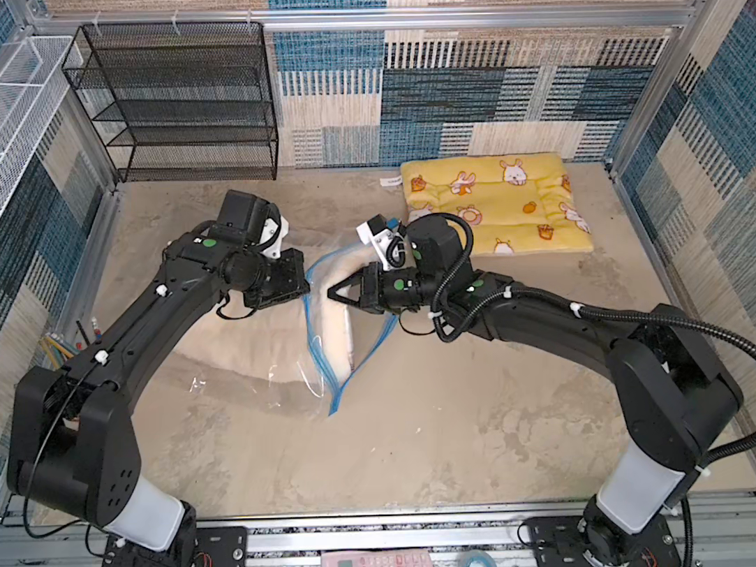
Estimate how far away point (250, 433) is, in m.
0.863
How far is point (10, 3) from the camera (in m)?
0.902
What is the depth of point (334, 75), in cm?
108.0
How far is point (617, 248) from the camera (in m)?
1.096
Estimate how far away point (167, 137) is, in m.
1.179
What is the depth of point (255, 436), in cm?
85.8
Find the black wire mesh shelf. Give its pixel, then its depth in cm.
(170, 102), 110.8 cm
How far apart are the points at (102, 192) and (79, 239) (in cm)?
15.9
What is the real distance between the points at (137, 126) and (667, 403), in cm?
107.5
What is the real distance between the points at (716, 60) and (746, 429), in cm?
63.3
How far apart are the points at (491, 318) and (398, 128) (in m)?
0.637
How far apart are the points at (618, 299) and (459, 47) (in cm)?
57.5
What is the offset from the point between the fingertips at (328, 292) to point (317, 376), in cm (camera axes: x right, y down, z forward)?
-1.5, 12.2, -3.2
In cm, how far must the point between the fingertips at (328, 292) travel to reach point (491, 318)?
27.7
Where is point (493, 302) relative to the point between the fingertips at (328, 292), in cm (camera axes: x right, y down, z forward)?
20.6, -1.4, -18.7
